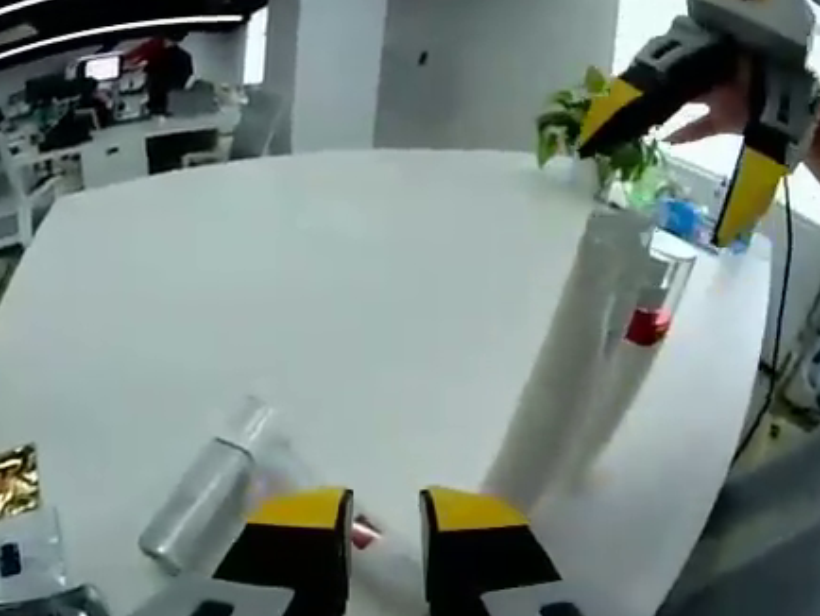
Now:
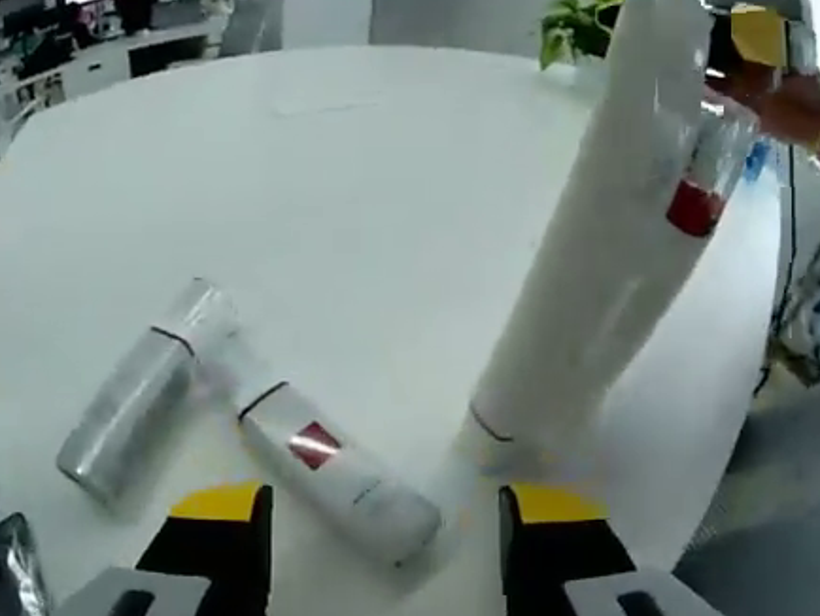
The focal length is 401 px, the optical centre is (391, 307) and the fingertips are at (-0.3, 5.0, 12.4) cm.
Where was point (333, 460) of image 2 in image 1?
[376, 541]
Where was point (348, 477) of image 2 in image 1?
[387, 554]
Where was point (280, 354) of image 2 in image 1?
[322, 459]
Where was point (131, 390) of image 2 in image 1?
[204, 487]
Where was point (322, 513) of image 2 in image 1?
[367, 582]
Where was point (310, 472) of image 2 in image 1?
[359, 551]
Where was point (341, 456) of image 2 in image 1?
[381, 539]
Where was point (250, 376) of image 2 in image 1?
[302, 478]
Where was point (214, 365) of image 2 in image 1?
[269, 467]
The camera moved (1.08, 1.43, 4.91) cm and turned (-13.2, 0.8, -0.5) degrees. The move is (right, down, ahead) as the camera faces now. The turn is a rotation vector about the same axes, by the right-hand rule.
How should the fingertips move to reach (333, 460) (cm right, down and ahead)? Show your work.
In image 1: (376, 541)
Lens distortion: large, but it mostly cancels out here
Corrected for the turn = (376, 541) rotated by (13.2, -0.8, 0.5) degrees = (371, 430)
Disparity in x = 371 - 333 = 38 px
Pixels from centre = 371 - 391 = -20 px
Depth = (focal length · move right - pixels from centre · move ahead) / disparity = (401 · 1.08 - (-20) · 4.91) / 38 = (433.08 - (-98.2)) / 38 = 531.28 / 38 = 14.0 cm
Right of the camera ≈ -2.1 cm
Down from the camera ≈ 5.6 cm
From the fingertips = (right, down, depth) - fingertips = (-2.1, 5.6, 14.0) - (-0.3, 5.0, 12.4) = (-1.8, 0.6, 1.6) cm
Between the fingers? no
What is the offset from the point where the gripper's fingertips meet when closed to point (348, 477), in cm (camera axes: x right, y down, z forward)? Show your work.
In image 1: (387, 554)
Lens distortion: too large to triangulate
Estimated depth ≈ 12.9 cm
Right of the camera ≈ -1.5 cm
Down from the camera ≈ 5.8 cm
From the fingertips = (right, down, depth) - fingertips = (-1.5, 5.8, 12.9) - (-0.3, 5.0, 12.4) = (-1.2, 0.8, 0.5) cm
Between the fingers? yes
